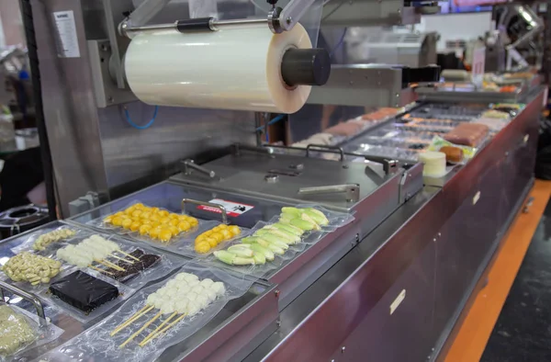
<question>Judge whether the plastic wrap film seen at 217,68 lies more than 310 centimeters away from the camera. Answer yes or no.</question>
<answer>No.</answer>
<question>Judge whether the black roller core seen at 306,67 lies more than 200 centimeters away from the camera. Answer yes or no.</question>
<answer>No.</answer>
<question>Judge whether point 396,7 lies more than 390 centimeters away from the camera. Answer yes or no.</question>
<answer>No.</answer>
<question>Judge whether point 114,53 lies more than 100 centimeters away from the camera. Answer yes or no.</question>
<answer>Yes.</answer>
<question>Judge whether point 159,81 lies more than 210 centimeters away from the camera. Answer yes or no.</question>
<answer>No.</answer>
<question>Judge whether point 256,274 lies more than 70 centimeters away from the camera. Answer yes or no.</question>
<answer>Yes.</answer>
